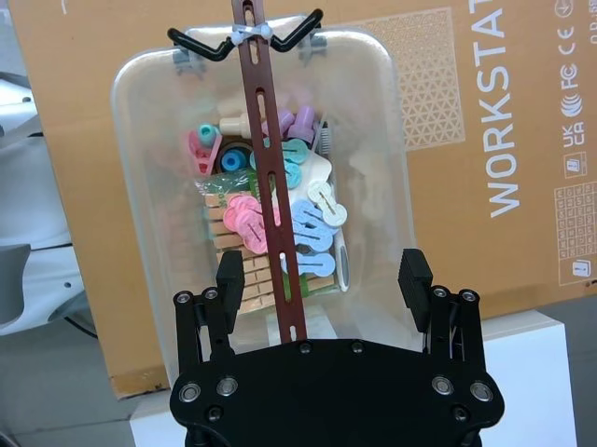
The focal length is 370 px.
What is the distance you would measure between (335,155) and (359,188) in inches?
1.84

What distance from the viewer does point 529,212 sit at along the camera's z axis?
0.444 m

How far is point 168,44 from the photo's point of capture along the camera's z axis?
384 millimetres

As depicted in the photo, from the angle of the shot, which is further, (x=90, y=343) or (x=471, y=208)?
(x=90, y=343)

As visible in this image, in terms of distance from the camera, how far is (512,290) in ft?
1.497

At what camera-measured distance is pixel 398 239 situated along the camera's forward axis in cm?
27.1

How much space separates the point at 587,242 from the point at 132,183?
1.716 ft

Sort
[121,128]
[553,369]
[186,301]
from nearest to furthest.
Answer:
[186,301], [121,128], [553,369]

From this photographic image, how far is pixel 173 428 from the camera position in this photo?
397mm

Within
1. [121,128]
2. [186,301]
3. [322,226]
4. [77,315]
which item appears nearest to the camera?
[186,301]

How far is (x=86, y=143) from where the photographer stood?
0.390m

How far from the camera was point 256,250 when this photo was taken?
0.363 meters

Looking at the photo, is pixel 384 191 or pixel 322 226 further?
pixel 322 226

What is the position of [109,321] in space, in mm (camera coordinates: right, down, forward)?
(-215, 112, 417)

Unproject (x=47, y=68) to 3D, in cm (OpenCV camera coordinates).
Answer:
(-26.1, -16.3, 37.8)

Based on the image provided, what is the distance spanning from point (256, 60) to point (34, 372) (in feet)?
3.508

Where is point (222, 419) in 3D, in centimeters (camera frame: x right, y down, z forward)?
(-2.0, 5.4, 10.0)

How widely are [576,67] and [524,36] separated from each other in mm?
74

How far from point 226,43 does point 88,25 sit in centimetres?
24.8

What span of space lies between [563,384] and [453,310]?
16.47 inches

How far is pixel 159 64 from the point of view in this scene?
240mm

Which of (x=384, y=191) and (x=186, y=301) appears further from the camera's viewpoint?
(x=384, y=191)

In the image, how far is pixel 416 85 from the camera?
16.23 inches
